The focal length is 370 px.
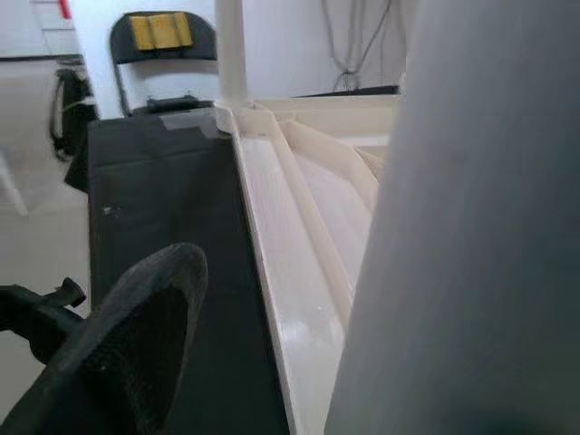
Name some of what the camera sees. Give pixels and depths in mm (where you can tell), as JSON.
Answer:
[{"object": "leg", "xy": [472, 217], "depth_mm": 50}, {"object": "black chair", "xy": [164, 41]}]

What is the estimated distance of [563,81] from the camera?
0.05m

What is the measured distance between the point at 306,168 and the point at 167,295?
31.0cm

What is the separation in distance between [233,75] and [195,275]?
37.1cm

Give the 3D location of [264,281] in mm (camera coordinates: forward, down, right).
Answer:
(236, 43, -17)

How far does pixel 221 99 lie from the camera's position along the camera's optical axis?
42.6 centimetres

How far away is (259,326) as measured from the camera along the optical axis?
23.8 cm

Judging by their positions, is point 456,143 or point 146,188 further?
point 146,188

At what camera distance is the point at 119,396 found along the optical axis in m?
0.06

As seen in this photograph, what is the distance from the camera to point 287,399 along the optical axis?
179 mm

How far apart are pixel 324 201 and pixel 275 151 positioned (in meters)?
0.10

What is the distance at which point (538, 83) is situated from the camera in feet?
0.17

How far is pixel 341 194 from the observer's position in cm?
33.6

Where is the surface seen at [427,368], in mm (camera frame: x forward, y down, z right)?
(62, 26, 23)

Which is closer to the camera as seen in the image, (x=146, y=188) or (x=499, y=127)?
(x=499, y=127)

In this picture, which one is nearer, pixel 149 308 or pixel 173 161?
pixel 149 308

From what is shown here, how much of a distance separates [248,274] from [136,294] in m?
0.21

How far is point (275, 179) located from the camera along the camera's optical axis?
0.35 meters
